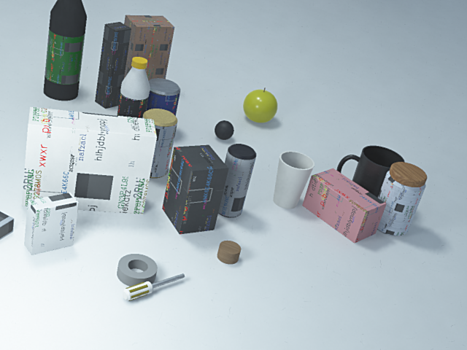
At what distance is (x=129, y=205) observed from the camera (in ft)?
4.47

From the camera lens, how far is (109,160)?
130.5 centimetres

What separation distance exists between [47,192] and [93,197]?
79 mm

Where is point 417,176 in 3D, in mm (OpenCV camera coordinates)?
(347, 2, 1443)

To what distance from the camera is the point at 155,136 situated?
4.252 feet

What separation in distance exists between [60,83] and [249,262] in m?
0.63

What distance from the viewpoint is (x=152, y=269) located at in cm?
122.1

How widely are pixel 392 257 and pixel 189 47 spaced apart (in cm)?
93.8

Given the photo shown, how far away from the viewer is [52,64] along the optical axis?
5.386ft

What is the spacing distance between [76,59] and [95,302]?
0.67m

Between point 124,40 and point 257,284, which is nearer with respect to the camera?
point 257,284

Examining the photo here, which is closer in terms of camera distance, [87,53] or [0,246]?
[0,246]

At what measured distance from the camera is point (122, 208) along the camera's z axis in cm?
136.2

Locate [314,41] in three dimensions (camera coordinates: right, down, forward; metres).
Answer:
(0.250, -0.411, 2.353)

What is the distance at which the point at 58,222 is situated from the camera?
1.21 m

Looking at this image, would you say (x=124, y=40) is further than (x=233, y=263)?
Yes

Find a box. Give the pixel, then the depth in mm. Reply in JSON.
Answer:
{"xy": [50, 223], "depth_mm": 1205}

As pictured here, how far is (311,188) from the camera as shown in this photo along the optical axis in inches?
58.54
